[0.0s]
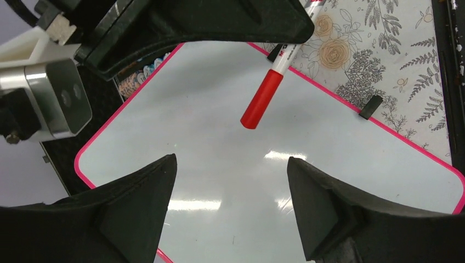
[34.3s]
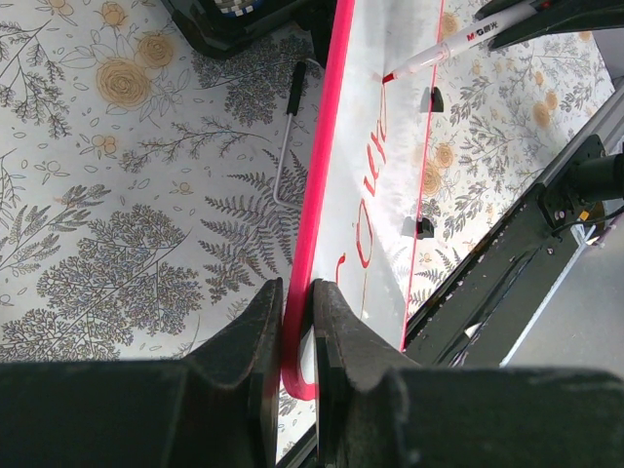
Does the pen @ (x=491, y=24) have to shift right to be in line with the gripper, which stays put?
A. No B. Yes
A
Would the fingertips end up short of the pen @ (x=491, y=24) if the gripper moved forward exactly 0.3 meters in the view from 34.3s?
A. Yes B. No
B
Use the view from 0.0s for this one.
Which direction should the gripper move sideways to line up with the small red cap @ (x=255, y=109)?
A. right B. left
A
